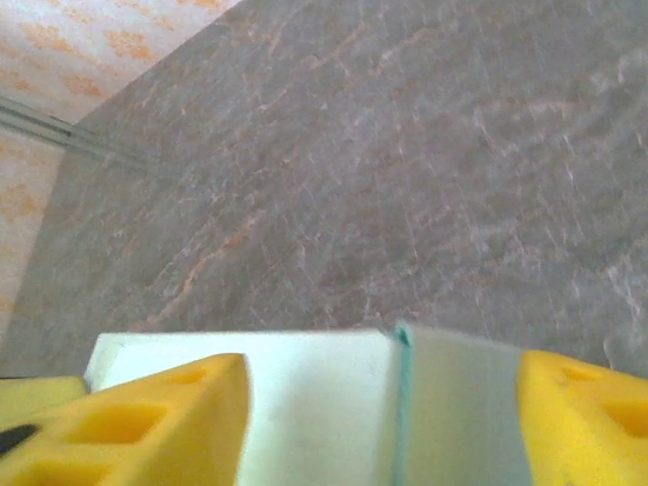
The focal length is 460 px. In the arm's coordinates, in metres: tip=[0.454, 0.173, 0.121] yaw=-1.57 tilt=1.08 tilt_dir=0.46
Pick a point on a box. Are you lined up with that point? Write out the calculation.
Box: at (318, 392)
Where the gripper would land if it went straight down: (382, 372)
Error right in the image ~ -0.009 m
Error up in the image ~ -0.004 m
Image right, in the arm's axes = (cos(yaw), sin(yaw)) = (cos(-1.57), sin(-1.57)) = (0.001, -1.000)
Image up, in the arm's axes = (-sin(yaw), cos(yaw)) = (1.000, 0.001)
Move = error right * image right + error up * image up = -0.009 * (0.001, -1.000) + (-0.004) * (1.000, 0.001) = (-0.004, 0.009) m
Goal = tip + move = (0.454, 0.173) + (-0.004, 0.009) = (0.450, 0.182) m
Distance to move = sqrt((-0.004)**2 + 0.009**2) = 0.010 m
Lined up (within 0.02 m)? 0.010 < 0.02, so yes
